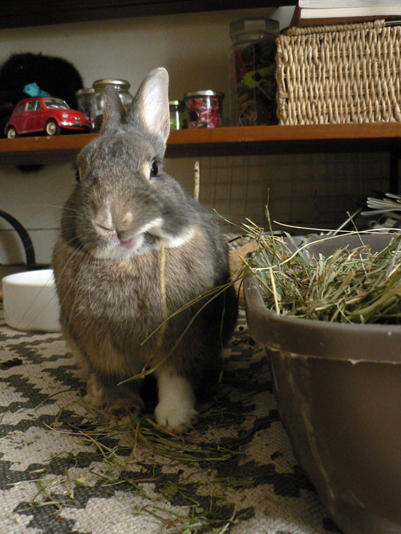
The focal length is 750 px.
the rabbit at pixel (131,269) real width ... 169 mm.
true length of the glass jar at pixel (253,71) ... 185 mm.
the hay strand in rabbit's mouth distance to camera ... 729 mm.
the glass jar at pixel (253,71) compared to the rabbit at pixel (131,269), nearer ... The rabbit.
